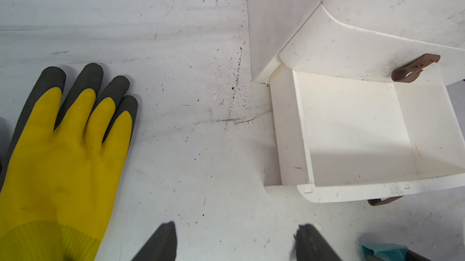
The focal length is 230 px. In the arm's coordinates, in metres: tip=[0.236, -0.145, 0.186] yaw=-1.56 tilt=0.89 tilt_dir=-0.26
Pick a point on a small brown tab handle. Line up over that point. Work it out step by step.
Small brown tab handle: pixel (405, 74)
Where the gripper would land: (191, 216)
Offset right in the image ≈ 0.200 m
Offset up in the image ≈ 0.131 m
Image right, in the arm's axes = (cos(yaw), sin(yaw)) = (cos(-1.56), sin(-1.56)) = (0.011, -1.000)
Image up, in the arm's axes = (-sin(yaw), cos(yaw)) = (1.000, 0.011)
Move = offset right × image right + offset up × image up = 0.200 × (0.011, -1.000) + 0.131 × (1.000, 0.011) = (0.133, -0.199) m
Goal = tip + move = (0.236, -0.145) + (0.133, -0.199) = (0.369, -0.344) m
Distance to move = √(0.133² + (-0.199)²) = 0.239 m
Lined up before the move (within 0.02 m)? 0.239 ≥ 0.02, so no
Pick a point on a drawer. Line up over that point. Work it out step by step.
Drawer: pixel (369, 140)
Where the gripper would land: (191, 216)
Offset right in the image ≈ 0.259 m
Offset up in the image ≈ 0.095 m
Image right, in the arm's axes = (cos(yaw), sin(yaw)) = (cos(-1.56), sin(-1.56)) = (0.011, -1.000)
Image up, in the arm's axes = (-sin(yaw), cos(yaw)) = (1.000, 0.011)
Move = offset right × image right + offset up × image up = 0.259 × (0.011, -1.000) + 0.095 × (1.000, 0.011) = (0.098, -0.258) m
Goal = tip + move = (0.236, -0.145) + (0.098, -0.258) = (0.334, -0.403) m
Distance to move = √(0.098² + (-0.258)²) = 0.276 m
Lined up before the move (within 0.02 m)? 0.276 ≥ 0.02, so no
